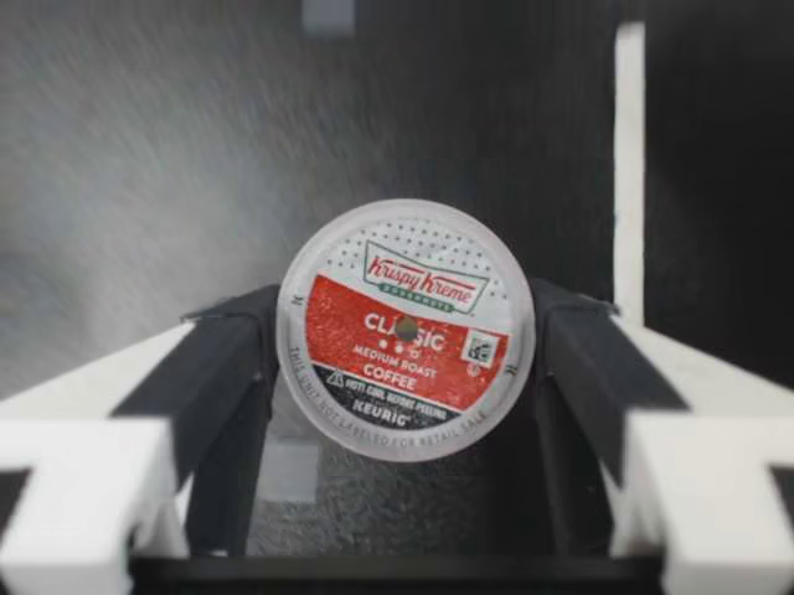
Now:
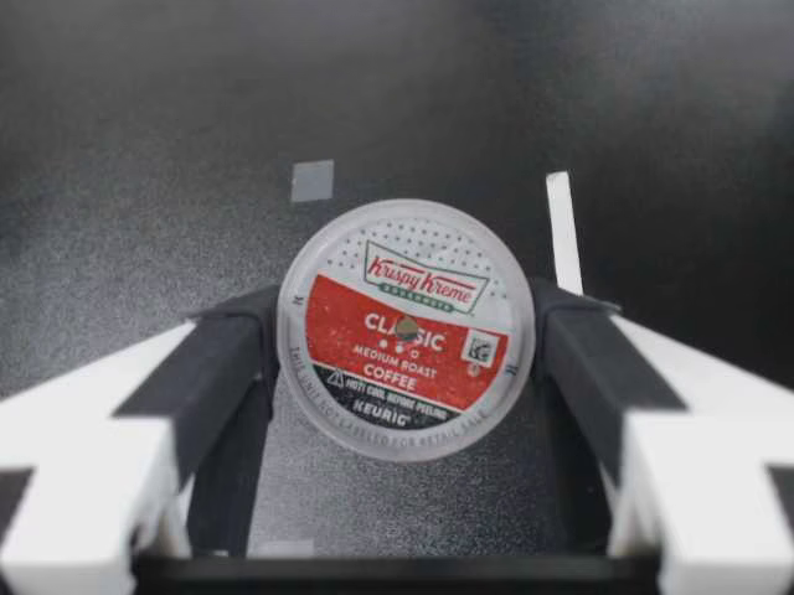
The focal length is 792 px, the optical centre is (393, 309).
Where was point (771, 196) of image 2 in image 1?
out of view
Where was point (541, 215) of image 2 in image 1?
[605, 85]
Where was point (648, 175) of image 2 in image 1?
[738, 47]
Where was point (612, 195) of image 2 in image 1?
[692, 68]
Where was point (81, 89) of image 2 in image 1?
out of view
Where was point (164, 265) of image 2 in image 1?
[149, 101]
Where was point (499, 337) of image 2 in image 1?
moved
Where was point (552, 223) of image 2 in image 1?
[618, 97]
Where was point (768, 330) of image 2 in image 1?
out of view
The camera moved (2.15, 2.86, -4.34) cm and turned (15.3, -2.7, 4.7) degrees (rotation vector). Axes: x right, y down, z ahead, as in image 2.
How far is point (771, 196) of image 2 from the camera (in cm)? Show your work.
Same point in image 1: out of view, so can't triangulate
Estimated depth ≈ 30.7 cm
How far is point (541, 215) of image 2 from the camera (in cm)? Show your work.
Same point in image 1: (605, 85)
Lens distortion: small
With the camera's turn undone = (605, 85) rotated by (-15.3, 2.7, -4.7) degrees = (626, 283)
Parallax in x = 626 - 541 = 85 px
Pixels from centre = 626 - 393 = 233 px
Depth = (focal length × move right - pixels from centre × move ahead) / parallax = (792 × 2.15 - 233 × (-4.34)) / 85 = (1702.8 - (-1011.22)) / 85 = 2714.02 / 85 = 31.9 cm
